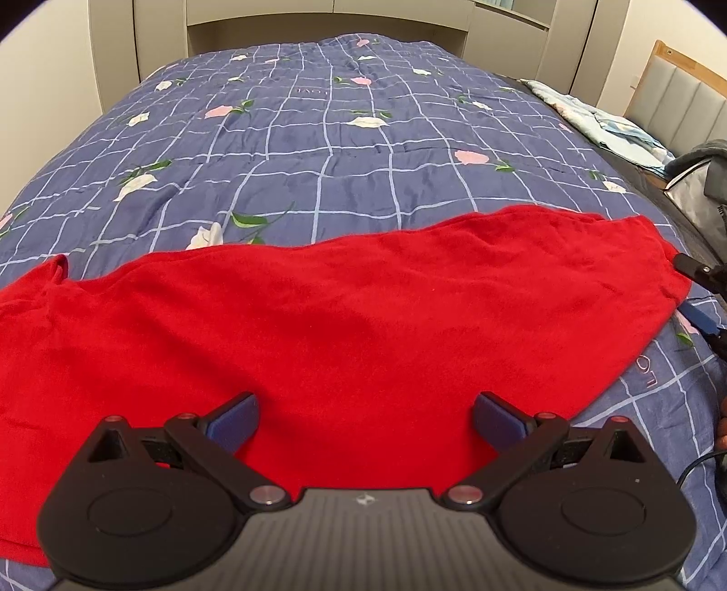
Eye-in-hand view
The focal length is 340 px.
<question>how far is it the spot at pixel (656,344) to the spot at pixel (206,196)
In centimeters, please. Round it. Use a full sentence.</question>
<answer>The spot at pixel (206,196) lies at a distance from the spot at pixel (656,344) of about 39 cm.</answer>
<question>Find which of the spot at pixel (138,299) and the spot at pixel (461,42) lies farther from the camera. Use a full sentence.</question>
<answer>As for the spot at pixel (138,299) and the spot at pixel (461,42), the farther away is the spot at pixel (461,42).</answer>
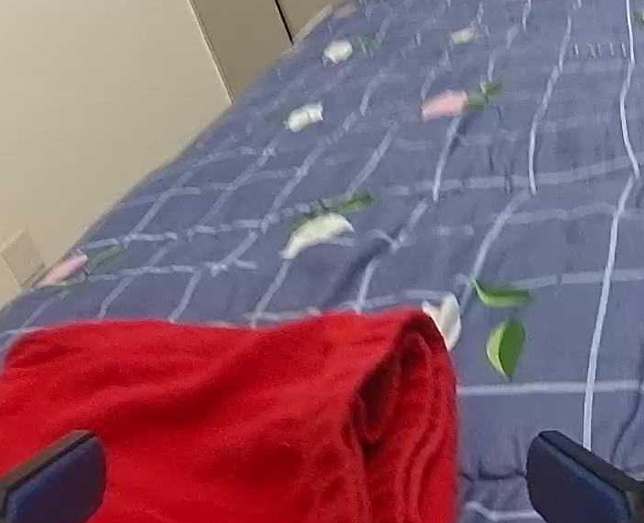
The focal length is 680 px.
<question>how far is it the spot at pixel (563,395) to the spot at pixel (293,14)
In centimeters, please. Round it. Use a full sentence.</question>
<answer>The spot at pixel (293,14) lies at a distance from the spot at pixel (563,395) of about 178 cm.</answer>
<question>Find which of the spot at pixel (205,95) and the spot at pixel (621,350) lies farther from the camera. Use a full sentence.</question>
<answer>As for the spot at pixel (205,95) and the spot at pixel (621,350), the farther away is the spot at pixel (205,95).</answer>
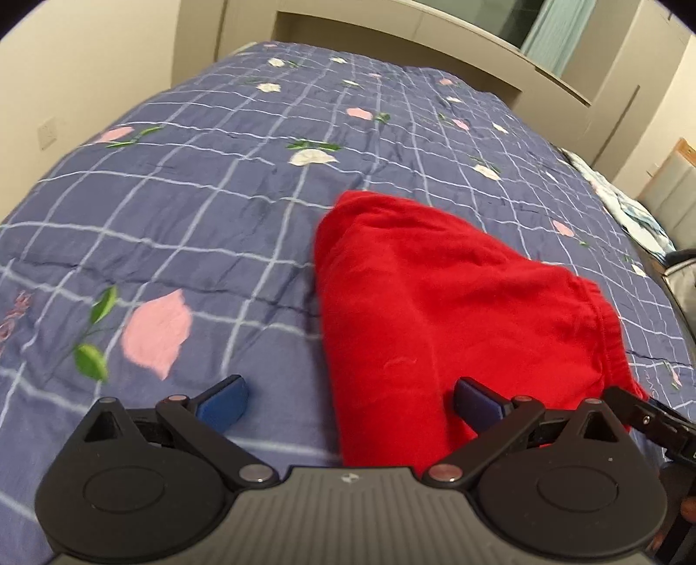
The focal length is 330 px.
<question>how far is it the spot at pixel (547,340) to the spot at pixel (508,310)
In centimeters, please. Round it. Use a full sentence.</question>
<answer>The spot at pixel (508,310) lies at a distance from the spot at pixel (547,340) of about 4 cm.</answer>
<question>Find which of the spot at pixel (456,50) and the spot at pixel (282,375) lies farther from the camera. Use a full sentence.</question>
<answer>As for the spot at pixel (456,50) and the spot at pixel (282,375), the farther away is the spot at pixel (456,50).</answer>
